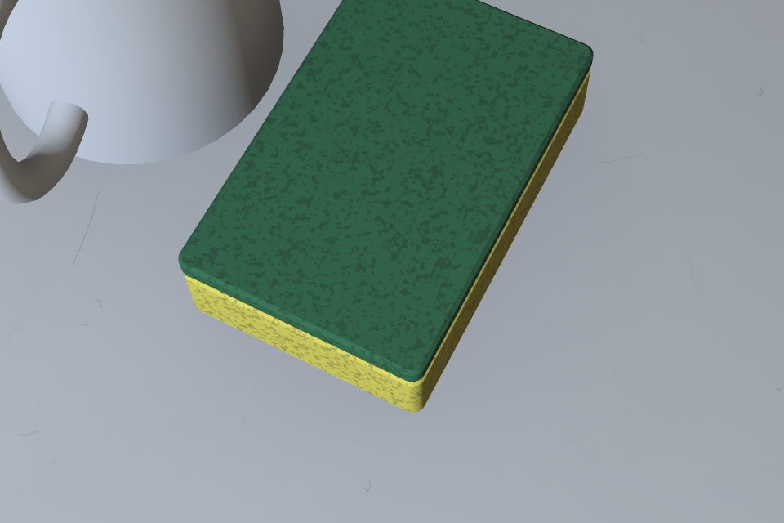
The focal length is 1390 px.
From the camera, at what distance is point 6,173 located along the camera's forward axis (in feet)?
1.019

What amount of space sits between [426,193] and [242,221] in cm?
4.5

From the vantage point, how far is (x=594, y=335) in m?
0.348

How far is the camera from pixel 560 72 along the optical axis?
348mm

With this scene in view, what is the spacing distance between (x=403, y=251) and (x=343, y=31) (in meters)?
0.064

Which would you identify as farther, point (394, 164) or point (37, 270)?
point (37, 270)

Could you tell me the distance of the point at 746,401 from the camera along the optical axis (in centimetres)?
34.0

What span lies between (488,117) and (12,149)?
13.1cm

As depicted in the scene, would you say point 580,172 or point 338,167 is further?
point 580,172

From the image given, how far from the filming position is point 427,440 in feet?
1.106

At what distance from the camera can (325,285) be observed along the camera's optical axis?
1.064ft

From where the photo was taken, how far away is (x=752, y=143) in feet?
1.216

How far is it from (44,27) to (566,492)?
0.163 metres

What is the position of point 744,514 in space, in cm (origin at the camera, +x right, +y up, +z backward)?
(8.3, -6.0, -32.8)

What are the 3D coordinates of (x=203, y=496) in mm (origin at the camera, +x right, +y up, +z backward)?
(-45, -56, -333)

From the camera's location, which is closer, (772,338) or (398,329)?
(398,329)

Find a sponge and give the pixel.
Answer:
[388, 188]

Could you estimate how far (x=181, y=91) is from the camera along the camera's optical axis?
1.141 ft
